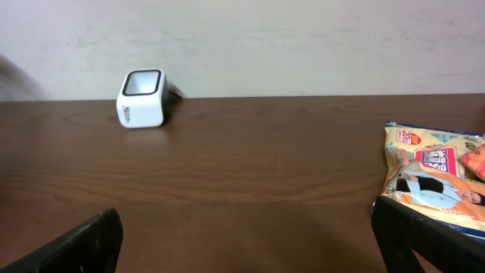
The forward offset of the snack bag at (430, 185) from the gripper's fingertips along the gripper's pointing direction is 15.2 cm.
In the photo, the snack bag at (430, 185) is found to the right of the gripper.
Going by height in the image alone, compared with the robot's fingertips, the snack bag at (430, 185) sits higher.
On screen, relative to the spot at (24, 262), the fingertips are higher.
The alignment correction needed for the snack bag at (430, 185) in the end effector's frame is 21.0 cm right and 9.1 cm down.
